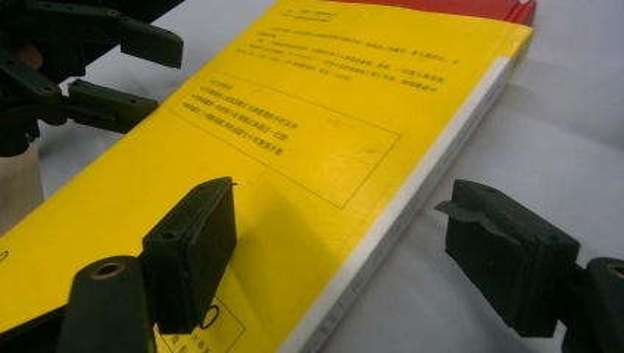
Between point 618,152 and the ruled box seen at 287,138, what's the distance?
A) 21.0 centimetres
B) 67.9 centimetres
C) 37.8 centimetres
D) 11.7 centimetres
D

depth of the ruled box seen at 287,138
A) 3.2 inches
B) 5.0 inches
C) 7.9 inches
B

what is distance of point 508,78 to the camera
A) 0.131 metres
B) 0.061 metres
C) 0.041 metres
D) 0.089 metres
A

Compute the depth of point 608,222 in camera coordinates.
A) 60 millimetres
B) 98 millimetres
B

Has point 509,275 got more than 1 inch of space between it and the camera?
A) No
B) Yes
B

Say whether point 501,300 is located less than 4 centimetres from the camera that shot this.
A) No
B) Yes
A

